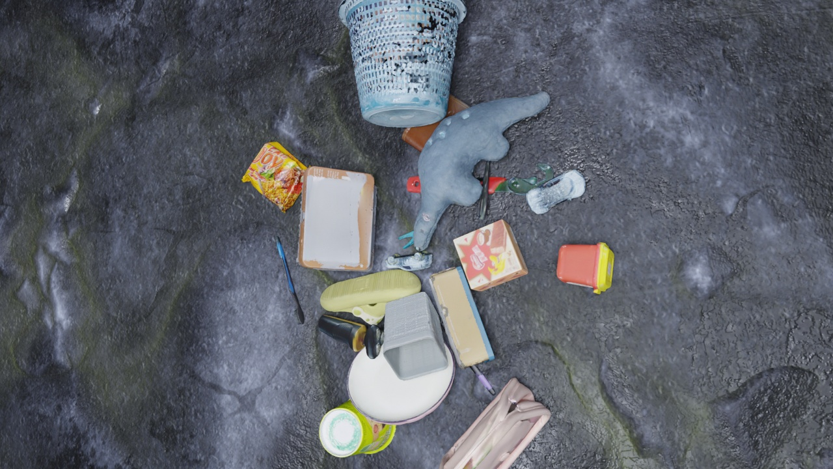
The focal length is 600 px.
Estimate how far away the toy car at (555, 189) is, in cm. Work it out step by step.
Edges: (528, 204), (584, 178)
Real size ≈ 10.7 cm
Size in the image = sqrt((584 - 528)^2 + (204 - 178)^2) = 62 px
Distance = focal length * real size / size in the image = 600 * 10.7 / 62 = 103.5 cm
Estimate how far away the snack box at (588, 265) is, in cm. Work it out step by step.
Edges: (556, 268), (613, 268)
Real size ≈ 9.4 cm
Size in the image = 613 - 556 = 57 px
Distance = focal length * real size / size in the image = 600 * 9.4 / 57 = 98.9 cm
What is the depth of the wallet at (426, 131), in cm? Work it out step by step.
Edges: (409, 144), (457, 98)
Real size ≈ 12.6 cm
Size in the image = sqrt((457 - 409)^2 + (144 - 98)^2) = 66 px
Distance = focal length * real size / size in the image = 600 * 12.6 / 66 = 114.5 cm
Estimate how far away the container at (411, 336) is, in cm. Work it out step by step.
Edges: (400, 298), (422, 375)
Real size ≈ 13.6 cm
Size in the image = sqrt((422 - 400)^2 + (375 - 298)^2) = 80 px
Distance = focal length * real size / size in the image = 600 * 13.6 / 80 = 102.0 cm
